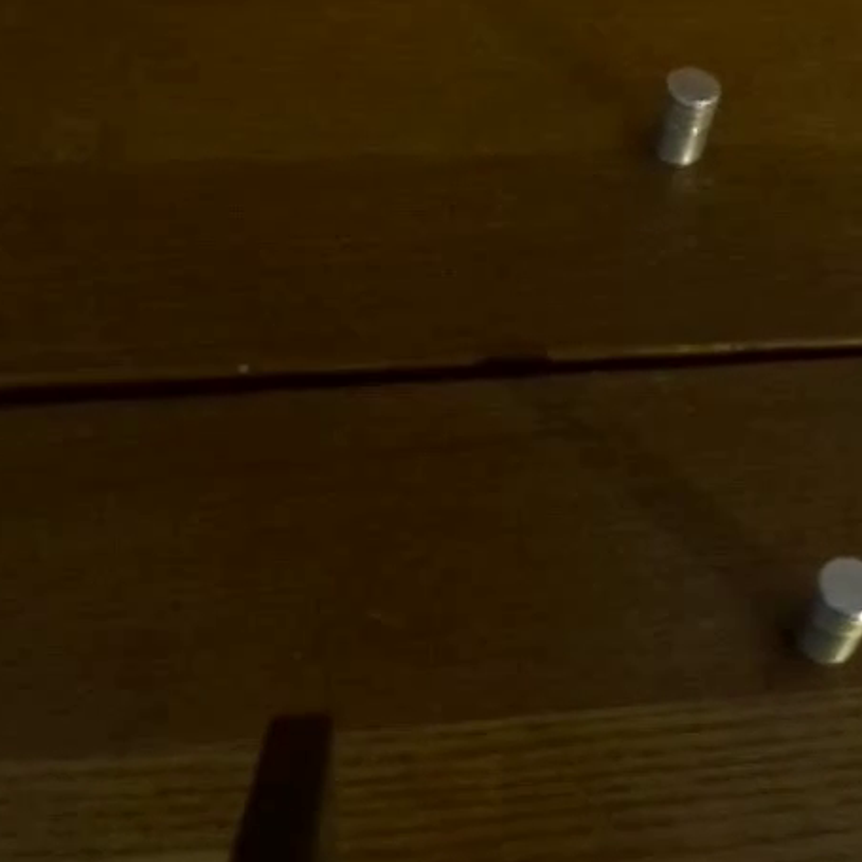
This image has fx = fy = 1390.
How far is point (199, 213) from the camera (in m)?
0.280
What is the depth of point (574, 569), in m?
0.243
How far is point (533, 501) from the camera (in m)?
0.250
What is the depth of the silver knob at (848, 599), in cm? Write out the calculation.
Real span ≈ 1.9 cm
Opposite edges: (827, 665), (861, 559)
Apparent span = sqrt((861 - 827)^2 + (665 - 559)^2) = 111 px
Distance = focal length * real span / apparent span = 1390 * 1.9 / 111 = 23.8 cm
